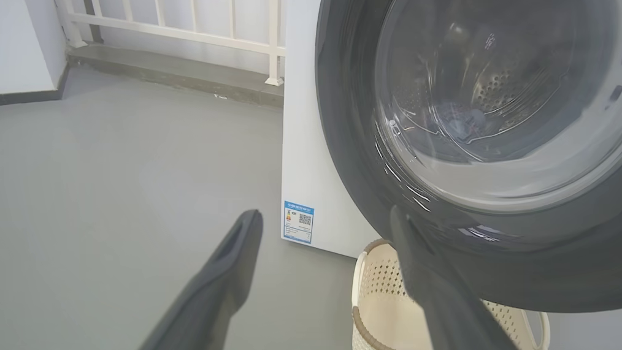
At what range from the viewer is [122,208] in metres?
0.793

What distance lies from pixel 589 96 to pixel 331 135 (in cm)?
39.2

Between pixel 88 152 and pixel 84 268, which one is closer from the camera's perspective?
pixel 84 268

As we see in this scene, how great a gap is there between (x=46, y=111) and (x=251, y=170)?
0.931 m

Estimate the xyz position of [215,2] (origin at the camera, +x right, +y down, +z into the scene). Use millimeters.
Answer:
(-419, -764, 1361)

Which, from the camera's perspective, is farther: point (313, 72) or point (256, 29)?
point (256, 29)

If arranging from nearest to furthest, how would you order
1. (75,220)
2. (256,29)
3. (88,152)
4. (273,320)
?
(273,320), (75,220), (88,152), (256,29)

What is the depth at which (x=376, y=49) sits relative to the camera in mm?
436

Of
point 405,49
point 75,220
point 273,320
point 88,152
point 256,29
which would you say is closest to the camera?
point 405,49

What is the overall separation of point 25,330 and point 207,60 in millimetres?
1375

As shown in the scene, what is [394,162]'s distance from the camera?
479 mm

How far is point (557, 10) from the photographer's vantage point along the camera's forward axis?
352 mm

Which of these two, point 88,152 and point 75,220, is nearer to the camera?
point 75,220

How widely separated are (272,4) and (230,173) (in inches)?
30.17

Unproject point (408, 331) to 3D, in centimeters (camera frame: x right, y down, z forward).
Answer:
(19.1, 30.9, 55.8)

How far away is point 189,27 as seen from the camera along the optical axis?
4.806 ft

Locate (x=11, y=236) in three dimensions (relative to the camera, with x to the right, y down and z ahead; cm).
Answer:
(-67.4, 13.8, 69.0)

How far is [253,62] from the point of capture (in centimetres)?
151.3

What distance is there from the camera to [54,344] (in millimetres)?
499

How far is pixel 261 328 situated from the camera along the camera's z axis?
54.5 cm

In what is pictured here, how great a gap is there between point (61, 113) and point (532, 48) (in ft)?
5.082

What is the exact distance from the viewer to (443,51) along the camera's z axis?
0.422 m

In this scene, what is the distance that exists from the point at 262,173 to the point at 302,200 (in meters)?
0.381
